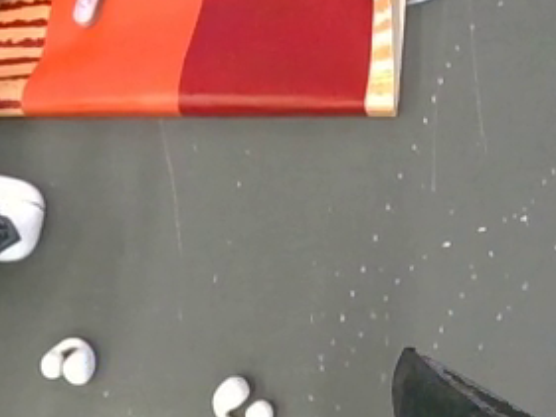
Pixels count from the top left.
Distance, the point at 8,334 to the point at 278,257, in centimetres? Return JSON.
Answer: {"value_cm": 15.0}
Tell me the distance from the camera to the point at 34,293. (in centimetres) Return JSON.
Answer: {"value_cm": 39.5}
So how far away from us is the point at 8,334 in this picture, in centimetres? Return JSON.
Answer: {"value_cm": 39.3}
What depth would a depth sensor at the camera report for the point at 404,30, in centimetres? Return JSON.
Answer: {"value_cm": 38.2}
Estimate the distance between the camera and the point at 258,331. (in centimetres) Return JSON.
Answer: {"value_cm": 36.1}
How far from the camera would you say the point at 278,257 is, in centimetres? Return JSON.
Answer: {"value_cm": 36.8}
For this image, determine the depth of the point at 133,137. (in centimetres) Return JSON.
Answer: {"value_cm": 40.5}
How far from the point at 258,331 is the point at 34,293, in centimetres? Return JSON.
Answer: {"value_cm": 12.4}
